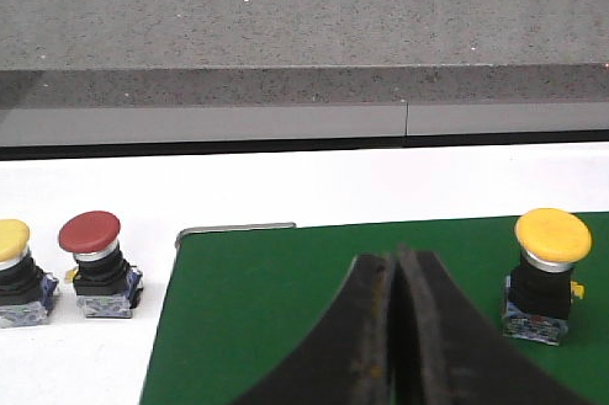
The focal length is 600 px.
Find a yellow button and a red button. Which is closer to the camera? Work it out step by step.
Yellow button: pixel (554, 235), depth ≈ 32.8 cm
Red button: pixel (90, 230), depth ≈ 40.0 cm
Compare the depths: 32.8 < 40.0
Answer: yellow button
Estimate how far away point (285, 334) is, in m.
0.346
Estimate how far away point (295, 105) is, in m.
0.569
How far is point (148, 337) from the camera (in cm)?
42.3
